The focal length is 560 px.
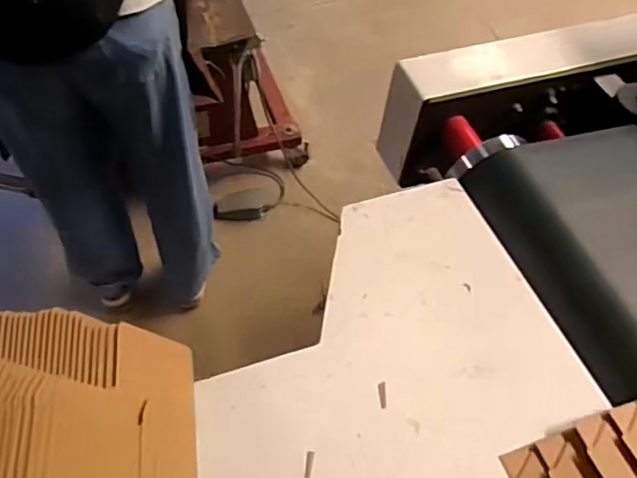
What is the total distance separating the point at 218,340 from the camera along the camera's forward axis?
4.974 ft

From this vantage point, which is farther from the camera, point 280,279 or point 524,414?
point 280,279

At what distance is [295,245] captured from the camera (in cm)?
174.2

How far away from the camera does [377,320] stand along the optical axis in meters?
0.72

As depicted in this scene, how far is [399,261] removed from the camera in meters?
0.78

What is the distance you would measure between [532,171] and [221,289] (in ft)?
3.22

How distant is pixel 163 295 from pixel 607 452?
1.20 meters

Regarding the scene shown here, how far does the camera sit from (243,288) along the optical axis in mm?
1651

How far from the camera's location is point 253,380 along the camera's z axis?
2.144ft

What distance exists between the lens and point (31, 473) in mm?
428

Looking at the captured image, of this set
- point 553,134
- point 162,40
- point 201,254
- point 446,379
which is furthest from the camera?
point 201,254

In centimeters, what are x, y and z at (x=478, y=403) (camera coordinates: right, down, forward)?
(19.1, 19.9, 67.3)

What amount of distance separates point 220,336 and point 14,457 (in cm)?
110.0

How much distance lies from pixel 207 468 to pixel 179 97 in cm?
71.4

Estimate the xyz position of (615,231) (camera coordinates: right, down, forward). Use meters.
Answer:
(0.451, -0.009, 0.887)

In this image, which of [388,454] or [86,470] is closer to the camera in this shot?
[86,470]

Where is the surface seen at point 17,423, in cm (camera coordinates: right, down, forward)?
(-25.3, 15.5, 44.7)

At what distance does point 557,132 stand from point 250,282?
0.93m

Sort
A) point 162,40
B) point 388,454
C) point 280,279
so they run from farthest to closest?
1. point 280,279
2. point 162,40
3. point 388,454

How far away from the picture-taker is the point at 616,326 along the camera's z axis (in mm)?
778

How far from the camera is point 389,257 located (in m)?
0.78

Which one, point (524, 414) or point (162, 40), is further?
point (162, 40)

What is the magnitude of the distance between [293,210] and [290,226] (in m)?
0.06
